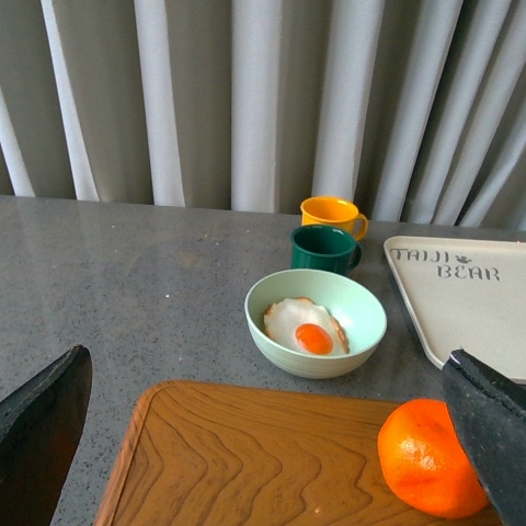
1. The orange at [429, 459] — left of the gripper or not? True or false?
False
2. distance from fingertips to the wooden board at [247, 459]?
0.244 m
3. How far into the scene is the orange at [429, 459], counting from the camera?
0.263 m
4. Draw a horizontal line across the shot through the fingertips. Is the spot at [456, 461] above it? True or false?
False
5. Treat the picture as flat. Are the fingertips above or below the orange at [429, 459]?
Above
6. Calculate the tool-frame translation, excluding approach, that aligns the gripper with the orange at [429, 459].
0.116 m to the right and 0.162 m down
